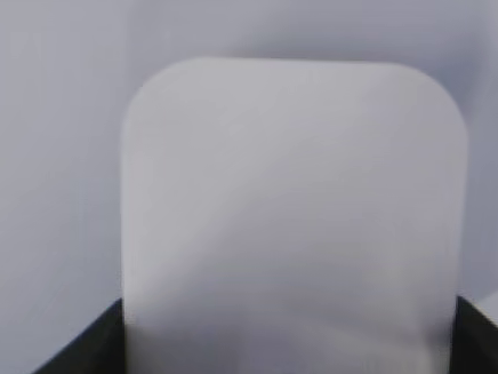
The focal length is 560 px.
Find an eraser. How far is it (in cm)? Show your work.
Pixel: (289, 211)
Edge pixels: (122, 283), (456, 283)
Size in pixels = 456 - 122 = 334 px
Real size ≈ 5.9 cm
Depth = focal length * real size / size in pixels = 560 * 5.9 / 334 = 9.9 cm
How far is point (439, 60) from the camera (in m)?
0.129
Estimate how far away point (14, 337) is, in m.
0.151
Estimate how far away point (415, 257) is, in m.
0.097
